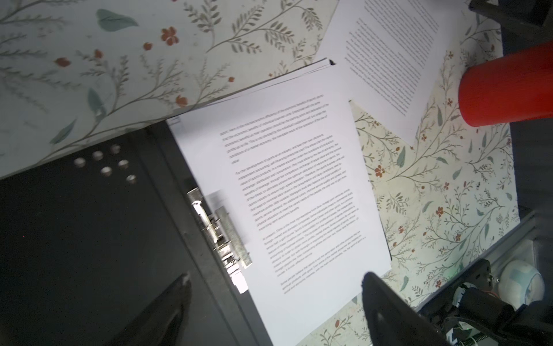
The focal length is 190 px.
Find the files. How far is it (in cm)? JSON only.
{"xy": [298, 195], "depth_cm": 25.4}
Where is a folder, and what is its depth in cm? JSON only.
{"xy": [75, 240], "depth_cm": 17.9}
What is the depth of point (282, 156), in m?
0.244
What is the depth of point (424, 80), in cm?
32.3
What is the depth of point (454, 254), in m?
0.377
